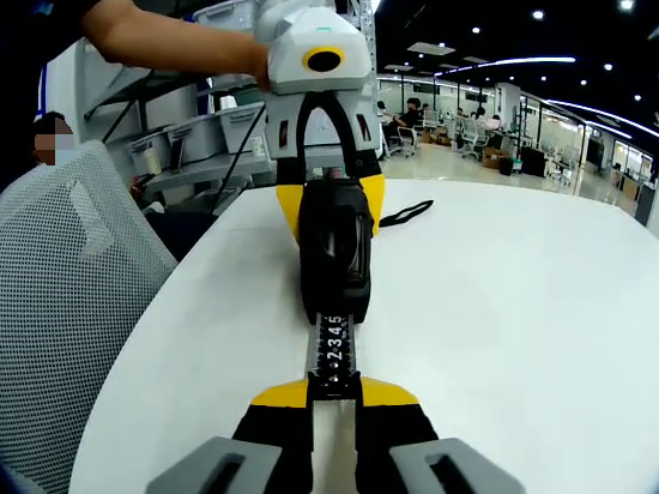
Query: How far does point (363,168) lie from the point of view of this shot (centimetres)? Tell me briefly.
Result: Looking through the camera, point (363,168) is about 19 centimeters away.
Query: Which one is more in the foreground, point (213,303) or point (501,405)? Tell me briefly.
Result: Of point (501,405) and point (213,303), the one nearer the lens is point (501,405).
Query: Report the depth value at point (236,229). Give it in centimetres. Tell me briefly.
Result: The distance between the lens and point (236,229) is 32 centimeters.
Query: I'd like to know the distance between point (363,168) and point (477,254). Give it in centimetres. Tell me briefly.
Result: The distance separating point (363,168) and point (477,254) is roughly 15 centimeters.
Query: Which is further off, point (520,312) or point (477,254)? Tell me briefly.
Result: Ranking point (520,312) and point (477,254) by depth, the farther comes out as point (477,254).
Query: How far into the scene is point (286,74), counting from the camera (centimetres)? Tell me briefly.
Result: Point (286,74) is at a depth of 14 centimeters.
Query: Determine the distance from point (236,229) to point (286,74). Give it in centimetres. Tell me briefly.
Result: Between point (236,229) and point (286,74), the distance is 22 centimeters.
